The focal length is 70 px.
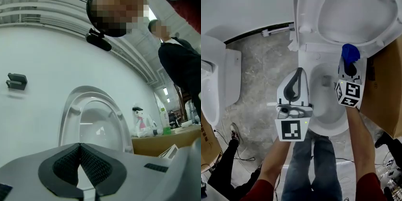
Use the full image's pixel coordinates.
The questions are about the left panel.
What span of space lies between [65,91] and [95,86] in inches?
16.68

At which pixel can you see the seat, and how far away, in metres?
(67, 116), 0.266 metres

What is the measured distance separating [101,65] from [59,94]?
3.365 ft

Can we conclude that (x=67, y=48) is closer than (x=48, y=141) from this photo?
No

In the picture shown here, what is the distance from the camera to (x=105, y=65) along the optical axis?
144.2 cm

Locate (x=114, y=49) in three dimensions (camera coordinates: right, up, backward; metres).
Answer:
(0.467, 1.470, -1.953)

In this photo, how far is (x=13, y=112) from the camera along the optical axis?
29.5 cm

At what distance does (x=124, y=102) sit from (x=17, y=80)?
4.958 ft

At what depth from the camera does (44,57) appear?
26.28 inches

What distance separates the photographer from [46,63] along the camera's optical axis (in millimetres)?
660

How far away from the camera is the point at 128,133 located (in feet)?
1.320

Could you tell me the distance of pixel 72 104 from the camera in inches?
11.59

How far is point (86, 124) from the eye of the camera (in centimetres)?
35.7

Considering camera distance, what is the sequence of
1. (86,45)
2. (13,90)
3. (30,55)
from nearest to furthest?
(13,90), (30,55), (86,45)

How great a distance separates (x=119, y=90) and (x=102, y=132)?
1080 mm

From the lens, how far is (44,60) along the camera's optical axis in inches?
25.80

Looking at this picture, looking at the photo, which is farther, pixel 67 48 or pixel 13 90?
pixel 67 48

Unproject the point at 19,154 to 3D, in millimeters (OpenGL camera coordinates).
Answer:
(-550, -389, -218)
